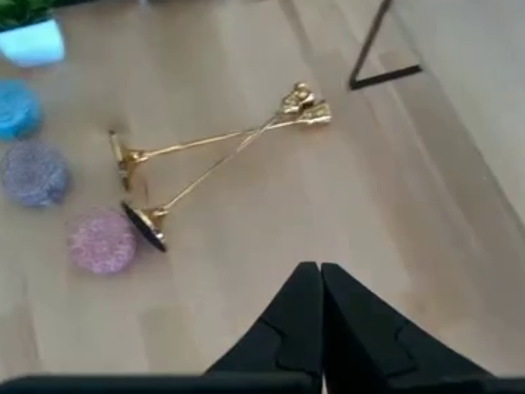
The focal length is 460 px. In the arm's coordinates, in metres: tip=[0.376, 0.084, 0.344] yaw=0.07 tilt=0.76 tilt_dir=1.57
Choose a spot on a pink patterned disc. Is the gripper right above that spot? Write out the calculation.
Pink patterned disc: pixel (101, 235)
Spot straight below the gripper: (266, 367)
Gap right in the image ≈ -0.161 m
Gap up in the image ≈ 0.116 m
Image right, in the arm's axes = (cos(yaw), sin(yaw)) = (cos(0.07), sin(0.07)) = (0.998, 0.070)
Image up, in the arm's axes = (-sin(yaw), cos(yaw)) = (-0.070, 0.998)
Move = gap right × image right + gap up × image up = -0.161 × (0.998, 0.070) + 0.116 × (-0.070, 0.998) = (-0.169, 0.104) m
Target = tip + move = (0.376, 0.084) + (-0.169, 0.104) = (0.207, 0.188) m
Length of the move = √((-0.169)² + 0.104²) = 0.198 m
Lined up (within 0.02 m)? 0.198 ≥ 0.02, so no
